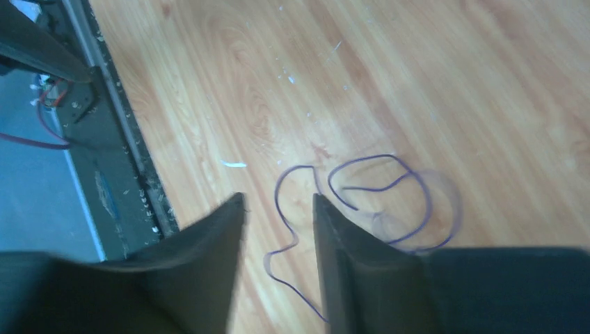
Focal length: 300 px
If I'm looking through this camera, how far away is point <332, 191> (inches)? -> 11in
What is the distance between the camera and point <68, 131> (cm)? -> 45cm
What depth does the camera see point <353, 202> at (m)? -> 0.26m
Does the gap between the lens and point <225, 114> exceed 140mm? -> yes
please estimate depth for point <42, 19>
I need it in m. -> 0.47m
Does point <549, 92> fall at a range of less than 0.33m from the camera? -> yes
